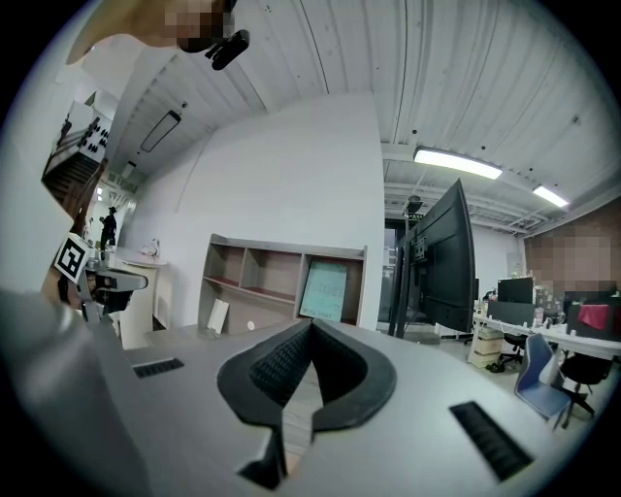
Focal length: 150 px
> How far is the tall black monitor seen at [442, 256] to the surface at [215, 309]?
140.0 centimetres.
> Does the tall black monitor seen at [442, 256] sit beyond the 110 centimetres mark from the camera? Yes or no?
No.
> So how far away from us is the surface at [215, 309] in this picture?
80.3 centimetres.
